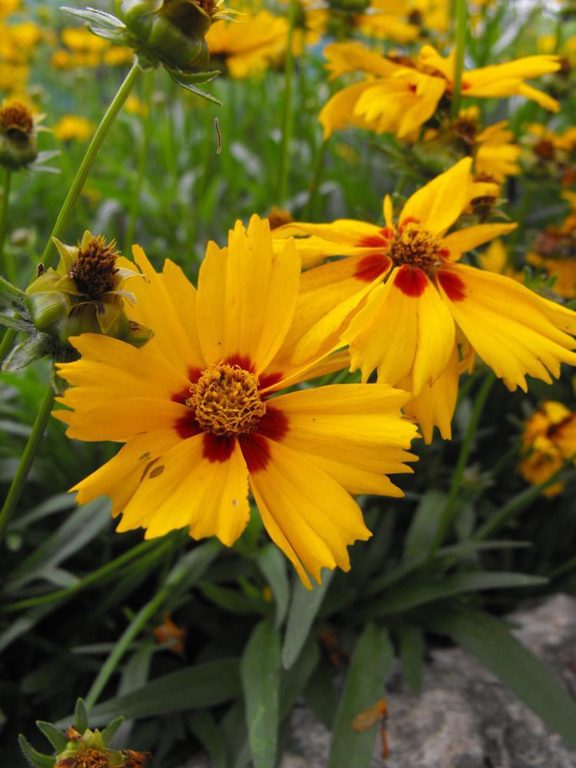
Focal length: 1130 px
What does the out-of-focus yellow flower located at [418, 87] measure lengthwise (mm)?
It's 48 mm long.
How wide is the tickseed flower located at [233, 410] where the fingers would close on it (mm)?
It's about 51 mm across.
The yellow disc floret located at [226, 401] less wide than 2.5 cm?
yes
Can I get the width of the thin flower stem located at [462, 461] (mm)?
Best guess: 2 mm.
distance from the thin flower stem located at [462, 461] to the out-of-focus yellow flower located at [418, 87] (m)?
Roughly 0.079 m in a straight line.
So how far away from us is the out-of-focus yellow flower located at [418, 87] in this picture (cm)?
Roughly 22.7 cm from the viewpoint.
